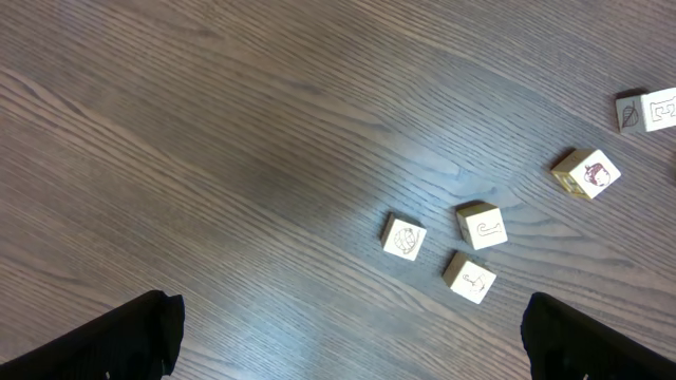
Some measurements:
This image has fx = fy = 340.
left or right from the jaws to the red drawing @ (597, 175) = right
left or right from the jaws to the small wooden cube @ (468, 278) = right
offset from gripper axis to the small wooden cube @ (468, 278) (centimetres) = 11.2 right and 12.6 down
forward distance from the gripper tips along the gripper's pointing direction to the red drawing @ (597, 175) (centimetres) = 18.7
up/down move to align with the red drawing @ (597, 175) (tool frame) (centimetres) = 4.0 down
